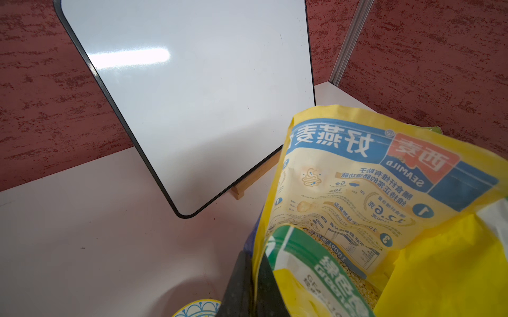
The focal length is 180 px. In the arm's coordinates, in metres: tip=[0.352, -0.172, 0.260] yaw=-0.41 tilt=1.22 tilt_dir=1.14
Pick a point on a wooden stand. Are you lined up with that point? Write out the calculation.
Wooden stand: pixel (239, 188)
Where the gripper would land if it went straight down: (252, 257)
Error right in the image ≈ -0.013 m
Error up in the image ≈ 0.166 m
Image right, in the arm's axes = (cos(yaw), sin(yaw)) = (cos(-0.41), sin(-0.41)) = (0.917, -0.399)
Image up, in the arm's axes = (-sin(yaw), cos(yaw)) = (0.399, 0.917)
Move = error right × image right + error up × image up = -0.013 × (0.917, -0.399) + 0.166 × (0.399, 0.917) = (0.054, 0.157) m
Goal = tip + move = (0.352, -0.172) + (0.054, 0.157) = (0.406, -0.015) m
Length of the move = √(0.054² + 0.157²) = 0.166 m
Lined up (within 0.02 m)? 0.166 ≥ 0.02, so no
